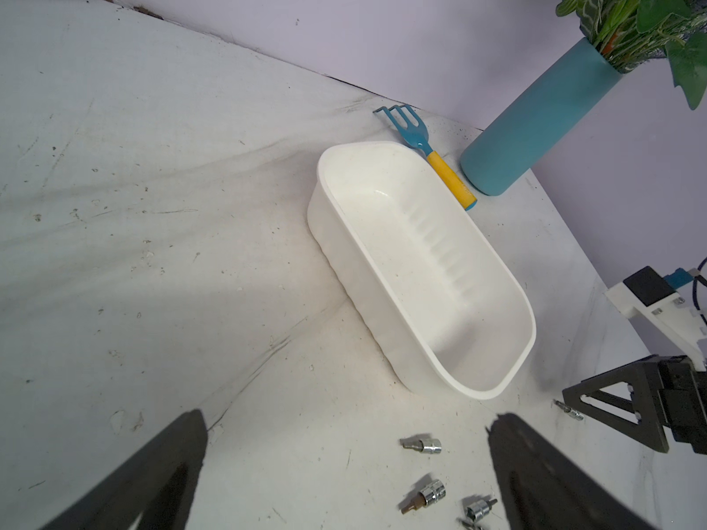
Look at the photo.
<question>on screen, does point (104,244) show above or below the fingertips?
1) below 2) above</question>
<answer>2</answer>
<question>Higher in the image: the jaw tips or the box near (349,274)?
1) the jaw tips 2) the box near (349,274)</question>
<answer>2</answer>
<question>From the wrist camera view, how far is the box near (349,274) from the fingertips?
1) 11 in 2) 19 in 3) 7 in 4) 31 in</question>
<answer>3</answer>
